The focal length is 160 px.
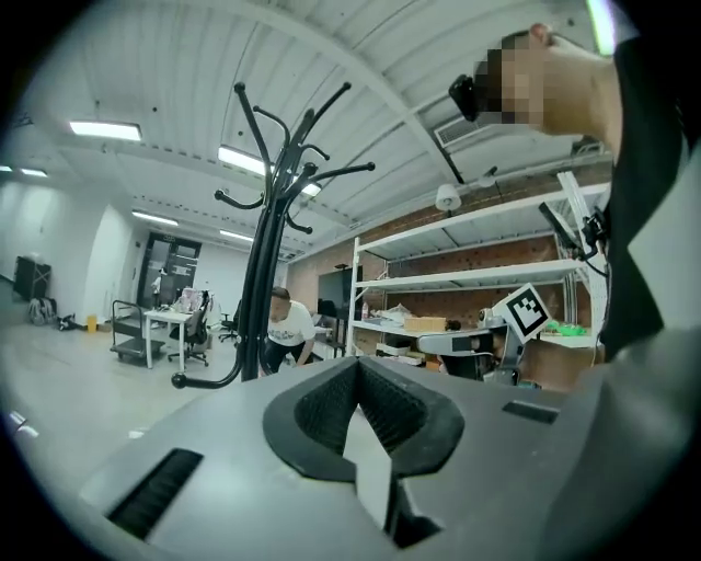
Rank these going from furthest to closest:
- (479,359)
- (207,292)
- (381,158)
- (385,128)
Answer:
(207,292) > (381,158) > (385,128) > (479,359)

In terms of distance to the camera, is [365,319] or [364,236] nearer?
[365,319]

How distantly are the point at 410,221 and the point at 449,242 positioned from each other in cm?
85.8

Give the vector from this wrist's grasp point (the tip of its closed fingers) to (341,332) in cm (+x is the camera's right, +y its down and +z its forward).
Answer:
(-18.5, 81.2, 241.8)

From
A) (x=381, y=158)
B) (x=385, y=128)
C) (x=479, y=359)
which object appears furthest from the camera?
(x=381, y=158)

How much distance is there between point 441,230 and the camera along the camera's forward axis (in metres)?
1.274

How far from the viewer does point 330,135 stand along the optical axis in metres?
1.449

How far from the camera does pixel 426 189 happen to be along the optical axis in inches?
83.63

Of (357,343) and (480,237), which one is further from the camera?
(357,343)

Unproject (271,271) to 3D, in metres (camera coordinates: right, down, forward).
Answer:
(-0.145, -0.012, 0.278)

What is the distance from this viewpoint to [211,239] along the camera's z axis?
4.032 meters

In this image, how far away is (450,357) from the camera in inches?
9.06

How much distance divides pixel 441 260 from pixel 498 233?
2.227ft

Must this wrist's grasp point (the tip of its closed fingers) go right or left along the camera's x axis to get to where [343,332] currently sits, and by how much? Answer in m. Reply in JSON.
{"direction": "left", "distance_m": 0.149}

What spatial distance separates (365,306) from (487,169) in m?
1.993

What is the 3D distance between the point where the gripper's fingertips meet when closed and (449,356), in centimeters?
20.7

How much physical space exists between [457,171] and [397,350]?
7.179ft

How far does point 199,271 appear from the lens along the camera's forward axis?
389.9 centimetres

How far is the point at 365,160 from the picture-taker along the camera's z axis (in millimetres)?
1794

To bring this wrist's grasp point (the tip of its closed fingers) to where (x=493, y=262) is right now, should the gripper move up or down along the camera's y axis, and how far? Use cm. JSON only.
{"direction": "up", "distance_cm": 20.6}

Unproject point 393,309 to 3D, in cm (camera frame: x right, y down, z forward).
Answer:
(45.9, 35.2, 178.4)

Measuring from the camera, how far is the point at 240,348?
238 mm

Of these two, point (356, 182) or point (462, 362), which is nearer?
point (462, 362)

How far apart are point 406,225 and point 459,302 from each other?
4.271 ft

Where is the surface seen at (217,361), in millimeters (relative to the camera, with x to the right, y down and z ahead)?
(-2389, 1476, 2258)

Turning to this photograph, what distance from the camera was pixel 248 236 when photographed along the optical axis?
3569mm

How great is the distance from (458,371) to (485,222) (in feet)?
4.396
